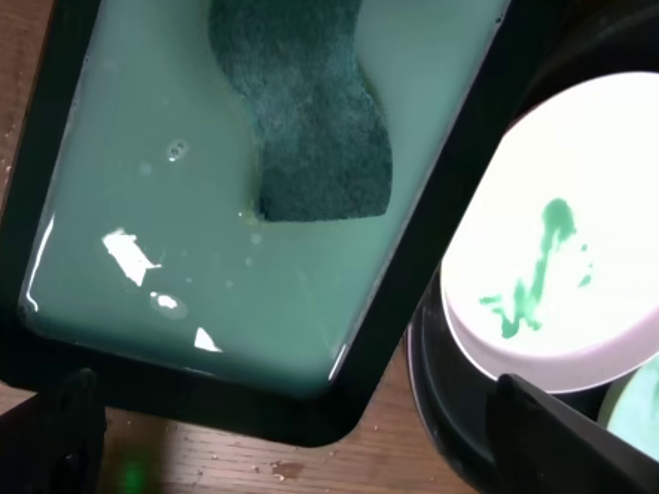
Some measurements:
- gripper move to the sponge seen at column 301, row 107 (L/R, U/D, F/B): right by 0.00 meters, up by 0.03 meters, forward by 0.14 meters
- the white plate seen at column 598, row 226 L-R distance from jaws: right by 0.17 meters
- the white plate seen at column 598, row 226 ahead of fingertips along the gripper's pointing direction: 0.18 meters
